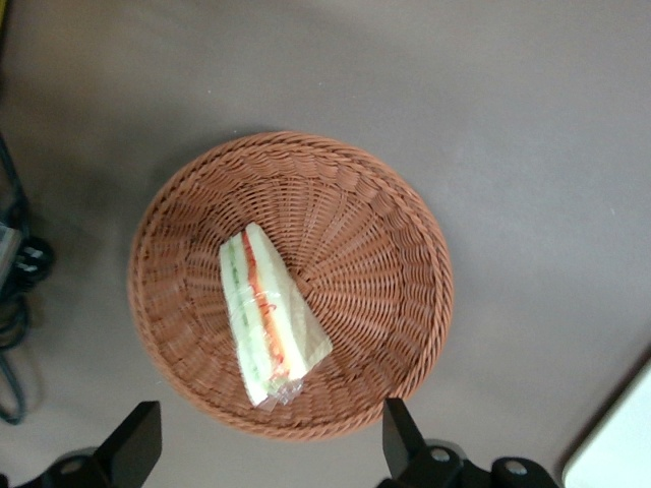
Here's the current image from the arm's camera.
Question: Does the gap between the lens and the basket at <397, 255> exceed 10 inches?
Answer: Yes.

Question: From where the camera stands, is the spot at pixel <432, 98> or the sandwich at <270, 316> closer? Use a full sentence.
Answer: In this photo, of the spot at pixel <432, 98> and the sandwich at <270, 316>, the one closer to the camera is the sandwich at <270, 316>.

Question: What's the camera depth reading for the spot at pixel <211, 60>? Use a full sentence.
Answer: From the lens, the spot at pixel <211, 60> is about 14.3 inches away.

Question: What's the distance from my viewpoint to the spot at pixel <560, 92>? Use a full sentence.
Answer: From the lens, the spot at pixel <560, 92> is about 14.1 inches away.

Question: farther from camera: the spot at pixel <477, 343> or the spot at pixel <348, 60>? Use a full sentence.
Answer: In terms of distance to the camera, between the spot at pixel <477, 343> and the spot at pixel <348, 60> the larger belongs to the spot at pixel <477, 343>.

